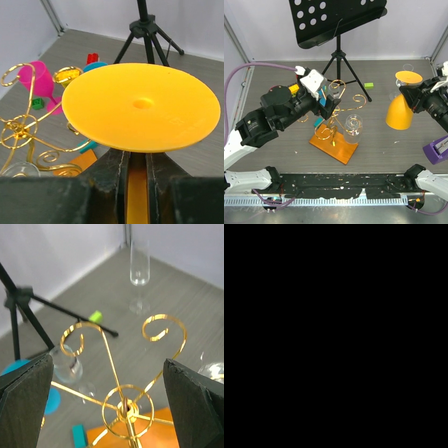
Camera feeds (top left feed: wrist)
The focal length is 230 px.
Of point (160, 39) and point (209, 7), the one sitting further away is point (160, 39).
The range from the camera to point (109, 76) is 130 mm.
From the lens, point (52, 7) is about 1023 mm away.
The distance from the camera to point (205, 23) is 692 mm.
The camera sees point (51, 115) at a depth of 792 mm.
Relative to the camera, point (184, 39) sits at a depth of 784 mm.
